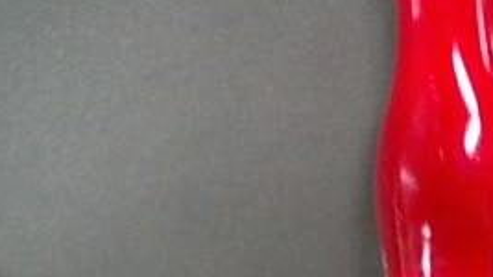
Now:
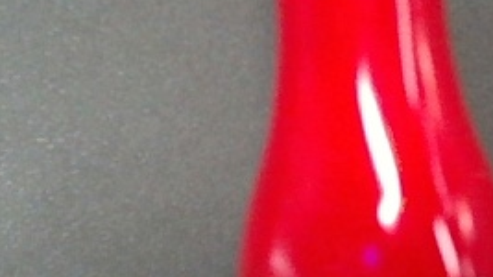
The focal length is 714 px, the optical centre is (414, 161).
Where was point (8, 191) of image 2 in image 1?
[197, 126]
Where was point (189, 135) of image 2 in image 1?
[318, 80]
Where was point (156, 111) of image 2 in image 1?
[295, 65]
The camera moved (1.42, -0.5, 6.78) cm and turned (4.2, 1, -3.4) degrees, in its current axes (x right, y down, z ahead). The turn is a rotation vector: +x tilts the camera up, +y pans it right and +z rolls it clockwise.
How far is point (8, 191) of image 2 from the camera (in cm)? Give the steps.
In image 1: (197, 126)
Lens distortion: small
With the camera's turn undone = (197, 126) rotated by (-4.2, -1, 3.4) degrees = (185, 165)
Disparity in x = 185 - 8 = 177 px
Pixels from centre = 185 - 414 = -229 px
Depth = (focal length · move right - pixels from centre · move ahead) / disparity = (714 · 1.42 - (-229) · 6.78) / 177 = (1013.88 - (-1552.62)) / 177 = 2566.5 / 177 = 14.5 cm
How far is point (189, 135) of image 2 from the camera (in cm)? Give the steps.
In image 1: (318, 80)
Lens distortion: small
With the camera's turn undone = (318, 80) rotated by (-4.2, -1, 3.4) degrees = (309, 127)
Disparity in x = 309 - 189 = 120 px
Pixels from centre = 309 - 414 = -105 px
Depth = (focal length · move right - pixels from centre · move ahead) / disparity = (714 · 1.42 - (-105) · 6.78) / 120 = (1013.88 - (-711.9)) / 120 = 1725.78 / 120 = 14.4 cm
